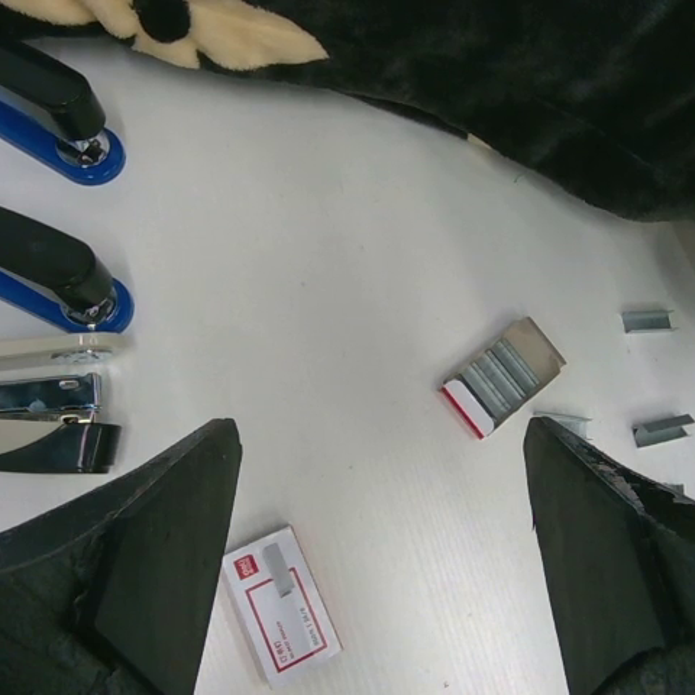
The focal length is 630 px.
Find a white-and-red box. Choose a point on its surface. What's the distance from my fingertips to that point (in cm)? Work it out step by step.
Where the fingertips would meet: pixel (380, 427), depth ≈ 14.9 cm
White-and-red box: pixel (283, 614), depth ≈ 31.0 cm
Forward = object depth − fingertip depth = 31.0 − 14.9 = 16.1 cm
Right of the fingertips ≈ -5.1 cm
Down from the fingertips ≈ 11.3 cm
Straight-line distance = √(forward² + right² + down²) = √(16.1² + (-5.1)² + 11.3²) = 20.3 cm
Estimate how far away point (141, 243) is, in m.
0.354
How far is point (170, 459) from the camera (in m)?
0.111
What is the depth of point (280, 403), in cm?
34.9
